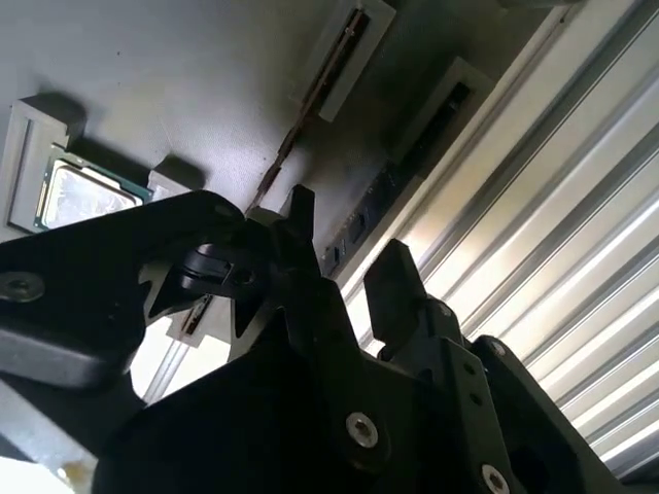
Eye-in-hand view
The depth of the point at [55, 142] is 141 millimeters.
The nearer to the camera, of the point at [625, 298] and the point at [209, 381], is the point at [209, 381].
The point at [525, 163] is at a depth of 160 millimeters.
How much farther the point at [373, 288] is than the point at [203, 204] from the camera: 39 millimeters.
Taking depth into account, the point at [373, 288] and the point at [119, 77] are 114 millimeters apart.
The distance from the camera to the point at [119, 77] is 138 millimeters.
